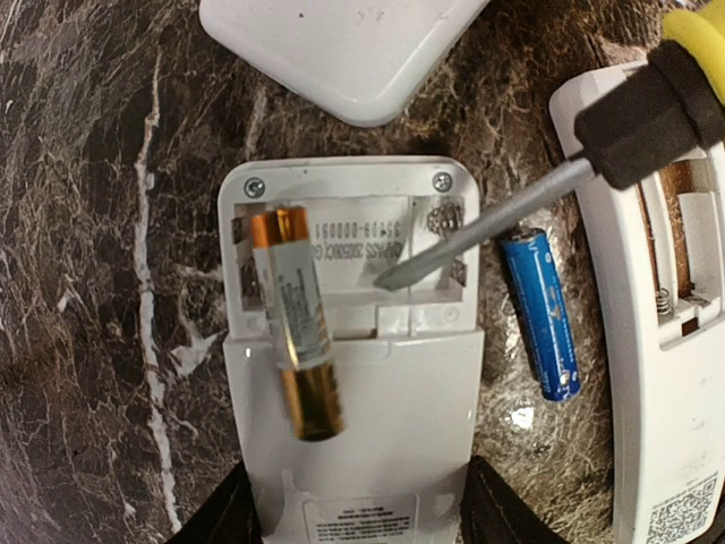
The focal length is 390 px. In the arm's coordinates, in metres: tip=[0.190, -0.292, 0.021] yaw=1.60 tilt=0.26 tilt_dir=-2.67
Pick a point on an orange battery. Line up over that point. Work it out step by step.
Orange battery: pixel (280, 235)
Going straight down, the gripper lands at: (362, 479)
Gap right in the picture ≈ -0.011 m
Gap up in the picture ≈ 0.064 m
Picture right, in the arm's axes = (cos(yaw), sin(yaw)) = (cos(1.60), sin(1.60)) = (-0.029, 1.000)
Picture up, in the arm's axes = (-sin(yaw), cos(yaw)) = (-1.000, -0.029)
Move = gap right × picture right + gap up × picture up = -0.011 × (-0.029, 1.000) + 0.064 × (-1.000, -0.029) = (-0.064, -0.013) m
Goal = tip + move = (0.190, -0.292) + (-0.064, -0.013) = (0.126, -0.305) m
Distance to move = √((-0.064)² + (-0.013)²) = 0.065 m
Lined up to begin with (within 0.02 m)? 0.065 ≥ 0.02, so no
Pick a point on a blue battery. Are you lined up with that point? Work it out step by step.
Blue battery: pixel (527, 249)
Going straight down, the gripper lands at: (362, 479)
Gap right in the picture ≈ 0.037 m
Gap up in the picture ≈ 0.060 m
Picture right, in the arm's axes = (cos(yaw), sin(yaw)) = (cos(1.60), sin(1.60)) = (-0.029, 1.000)
Picture up, in the arm's axes = (-sin(yaw), cos(yaw)) = (-1.000, -0.029)
Move = gap right × picture right + gap up × picture up = 0.037 × (-0.029, 1.000) + 0.060 × (-1.000, -0.029) = (-0.061, 0.035) m
Goal = tip + move = (0.190, -0.292) + (-0.061, 0.035) = (0.129, -0.257) m
Distance to move = √((-0.061)² + 0.035²) = 0.070 m
Lined up (within 0.02 m)? 0.070 ≥ 0.02, so no
